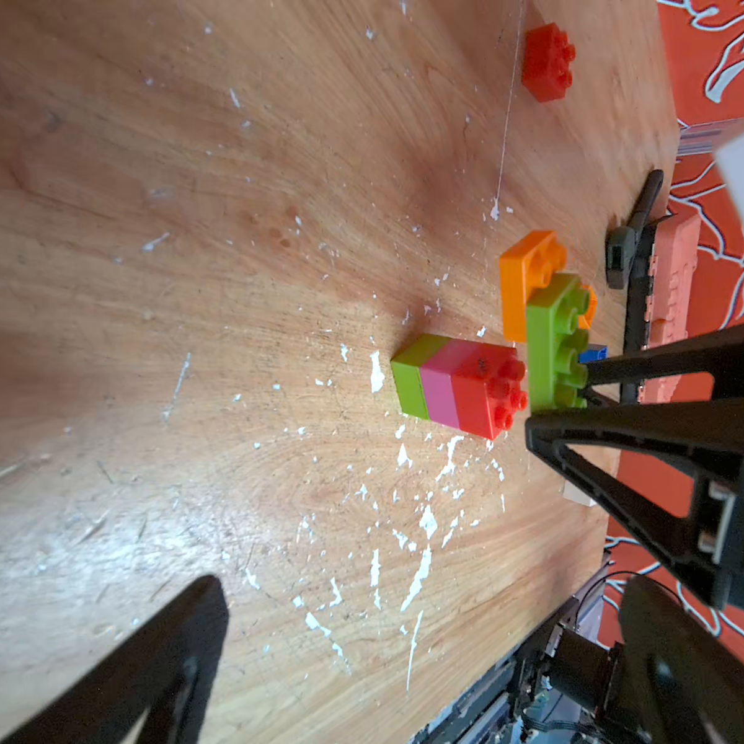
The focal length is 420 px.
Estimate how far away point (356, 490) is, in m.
0.214
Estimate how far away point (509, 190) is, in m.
0.293
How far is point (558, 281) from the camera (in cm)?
18.5
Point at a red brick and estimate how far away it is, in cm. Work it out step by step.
Location: (547, 61)
Edges: (522, 60), (570, 65)
Apparent span = sqrt((570 - 522)^2 + (65 - 60)^2) = 48 px
True span: about 3.1 cm
Depth = focal length * true span / apparent span = 420 * 3.1 / 48 = 27.1 cm
